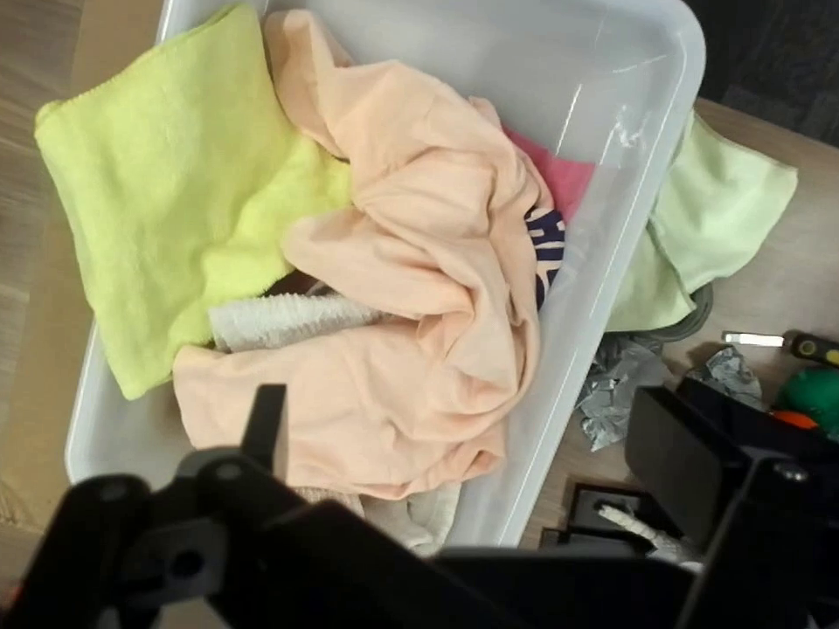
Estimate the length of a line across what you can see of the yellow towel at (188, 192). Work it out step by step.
Actual size ≈ 13.4 cm
Endpoints: (122, 70), (246, 299)
Size in pixels = √((246 - 122)² + (299 - 70)²) = 260 px
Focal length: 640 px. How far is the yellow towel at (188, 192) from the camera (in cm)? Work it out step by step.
Depth = focal length × actual size / size in pixels = 640 × 13.4 / 260 = 33.0 cm
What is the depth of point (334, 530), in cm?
9.2
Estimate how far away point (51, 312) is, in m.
0.459
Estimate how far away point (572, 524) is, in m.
0.740
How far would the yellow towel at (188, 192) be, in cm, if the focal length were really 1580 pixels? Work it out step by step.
Depth = focal length × actual size / size in pixels = 1580 × 13.4 / 260 = 81.4 cm
